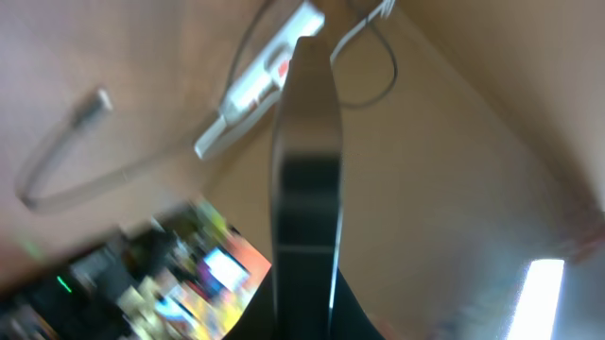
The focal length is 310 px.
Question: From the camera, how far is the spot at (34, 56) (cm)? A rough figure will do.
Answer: Depth: 18 centimeters.

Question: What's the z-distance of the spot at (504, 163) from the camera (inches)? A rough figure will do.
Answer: The camera is 32 inches from the spot at (504, 163).

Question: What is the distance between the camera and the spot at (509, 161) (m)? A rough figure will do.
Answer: Close to 0.81 meters.

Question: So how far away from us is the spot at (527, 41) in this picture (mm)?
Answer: Maybe 464 millimeters.

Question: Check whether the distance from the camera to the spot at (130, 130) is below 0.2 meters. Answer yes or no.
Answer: no

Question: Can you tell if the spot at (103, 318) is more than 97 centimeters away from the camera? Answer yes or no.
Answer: no

